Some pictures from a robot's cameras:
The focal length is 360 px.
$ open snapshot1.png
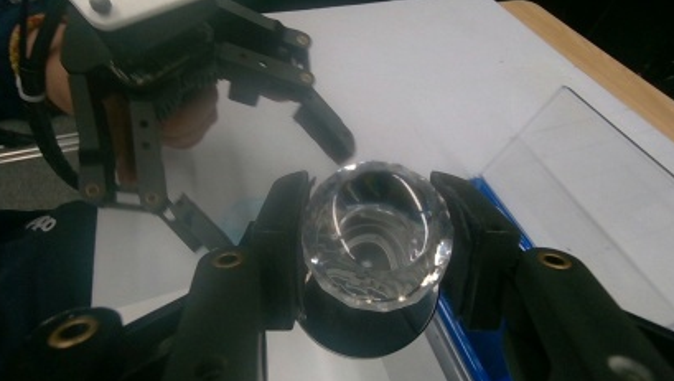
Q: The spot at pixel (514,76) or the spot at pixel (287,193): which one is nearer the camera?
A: the spot at pixel (287,193)
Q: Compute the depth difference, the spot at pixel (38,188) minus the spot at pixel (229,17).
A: 914 millimeters
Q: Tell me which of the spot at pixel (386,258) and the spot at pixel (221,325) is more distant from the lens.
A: the spot at pixel (386,258)
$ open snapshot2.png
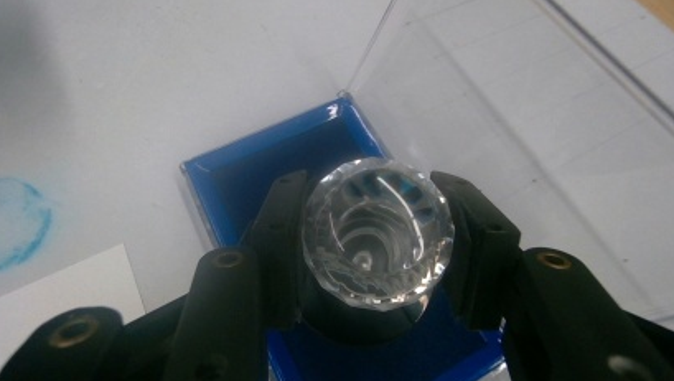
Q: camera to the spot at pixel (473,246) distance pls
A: 78 millimeters
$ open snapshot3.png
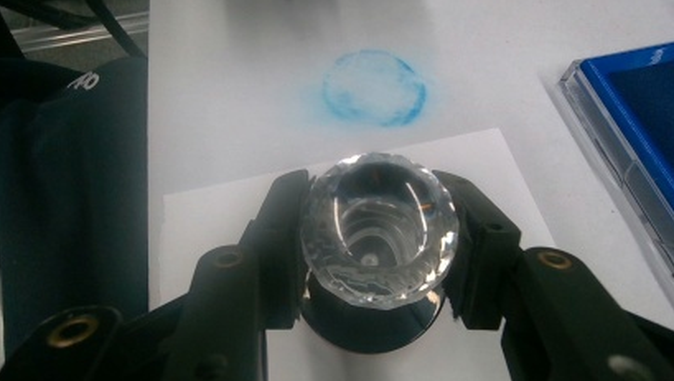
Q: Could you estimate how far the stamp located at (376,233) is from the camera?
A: 87 millimeters
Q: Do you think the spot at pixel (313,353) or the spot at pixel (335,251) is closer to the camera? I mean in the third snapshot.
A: the spot at pixel (335,251)
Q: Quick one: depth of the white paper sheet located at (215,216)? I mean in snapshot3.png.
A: 144 millimeters
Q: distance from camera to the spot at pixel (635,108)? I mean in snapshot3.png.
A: 145 millimeters
